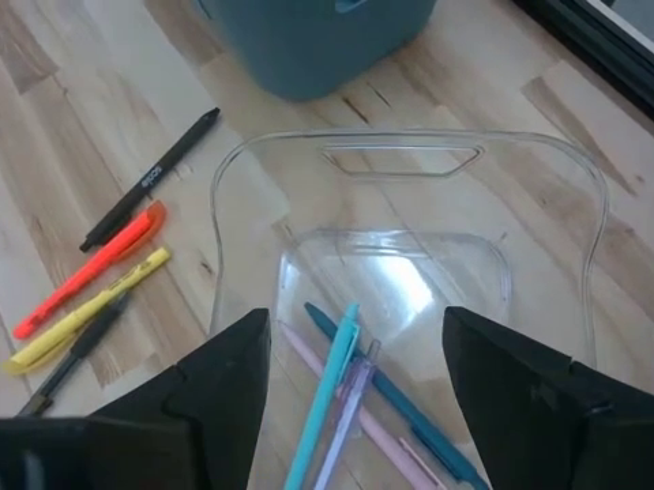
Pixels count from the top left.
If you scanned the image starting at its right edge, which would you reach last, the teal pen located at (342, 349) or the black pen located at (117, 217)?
the black pen

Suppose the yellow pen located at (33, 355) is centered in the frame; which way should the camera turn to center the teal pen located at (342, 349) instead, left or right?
right

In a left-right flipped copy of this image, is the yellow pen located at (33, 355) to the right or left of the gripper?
right

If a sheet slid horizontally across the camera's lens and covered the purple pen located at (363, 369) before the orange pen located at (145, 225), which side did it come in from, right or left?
right

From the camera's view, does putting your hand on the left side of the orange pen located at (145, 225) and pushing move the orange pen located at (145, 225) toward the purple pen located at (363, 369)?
yes

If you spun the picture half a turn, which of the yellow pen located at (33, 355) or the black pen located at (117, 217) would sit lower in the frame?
the black pen

